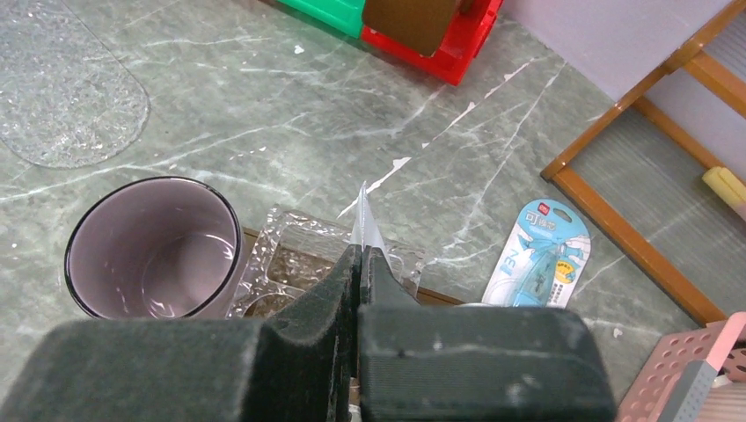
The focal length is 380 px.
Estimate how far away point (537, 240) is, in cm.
37.7
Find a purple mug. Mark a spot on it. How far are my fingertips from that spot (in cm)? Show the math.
Where the fingertips would meet: at (365, 257), depth ≈ 14.9 cm
Purple mug: at (157, 254), depth ≈ 27.9 cm
Ahead = object depth − fingertip depth = 27.9 − 14.9 = 13.0 cm
Right of the fingertips ≈ -15.8 cm
Down from the fingertips ≈ 1.5 cm
Total distance = √(ahead² + right² + down²) = √(13.0² + (-15.8)² + 1.5²) = 20.5 cm
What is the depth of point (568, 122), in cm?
45.0
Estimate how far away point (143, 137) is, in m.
0.355
